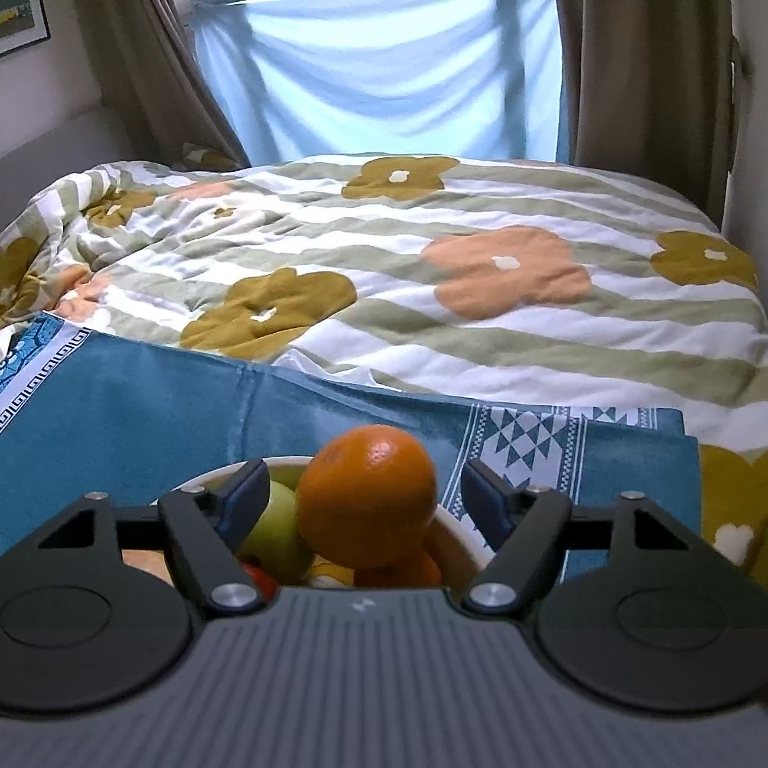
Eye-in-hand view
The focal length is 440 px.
### Is the orange seen at (367,494)'s width bigger than 9 cm?
nope

### What's nearer the camera in this picture, the orange seen at (367,494) or the blue patterned cloth?
the orange

### Give me the depth of the flowered quilt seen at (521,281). Measure in cm. No need to be exact.
66 cm

